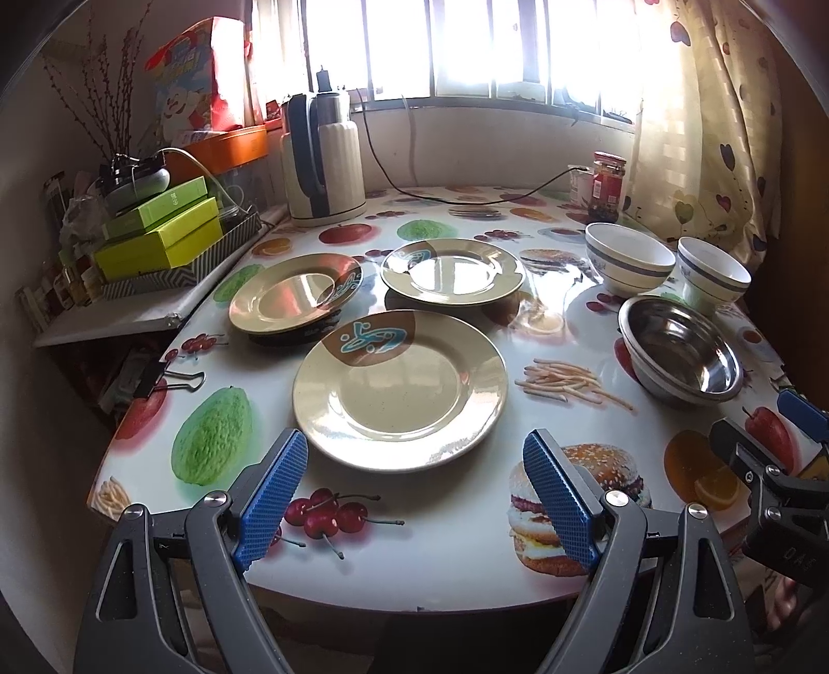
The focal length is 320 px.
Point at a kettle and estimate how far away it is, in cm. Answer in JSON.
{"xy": [320, 141], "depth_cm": 41.5}
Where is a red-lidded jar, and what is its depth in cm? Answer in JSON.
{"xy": [609, 167], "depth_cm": 42.7}
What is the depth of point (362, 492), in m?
0.168
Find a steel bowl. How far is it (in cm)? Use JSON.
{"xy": [683, 361], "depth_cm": 21.6}
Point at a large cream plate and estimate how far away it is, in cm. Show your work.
Location: (459, 272)
Opposite edges: (381, 269), (523, 274)
Size in pixels = √((523 - 381)² + (274 - 269)²) = 142 px
Real size ≈ 14.6 cm
Distance = focal length · real size / size in pixels = 320 · 14.6 / 142 = 32.9 cm
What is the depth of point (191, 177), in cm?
44.2
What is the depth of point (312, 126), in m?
0.372
